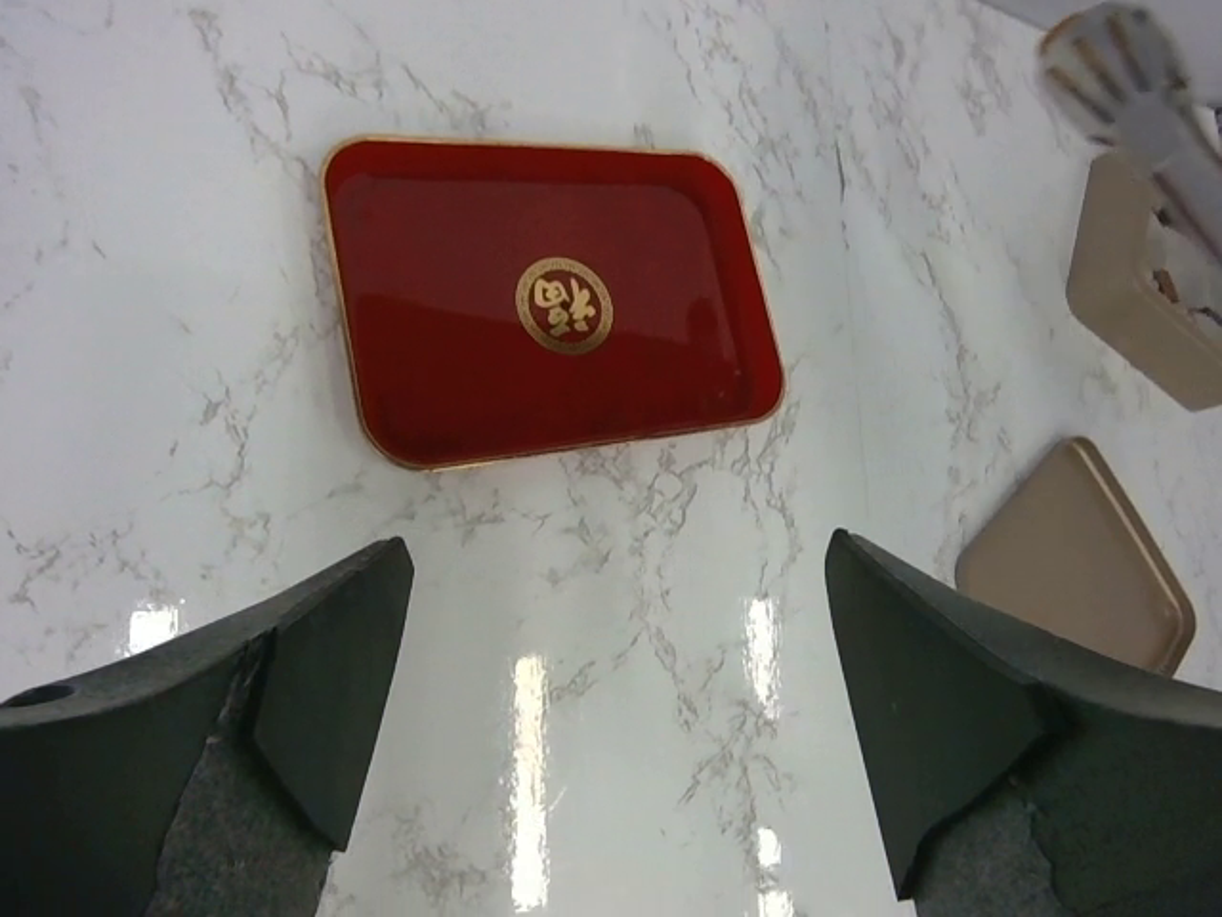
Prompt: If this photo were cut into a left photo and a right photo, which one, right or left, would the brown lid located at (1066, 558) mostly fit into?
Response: right

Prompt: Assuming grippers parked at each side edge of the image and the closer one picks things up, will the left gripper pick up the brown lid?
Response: no

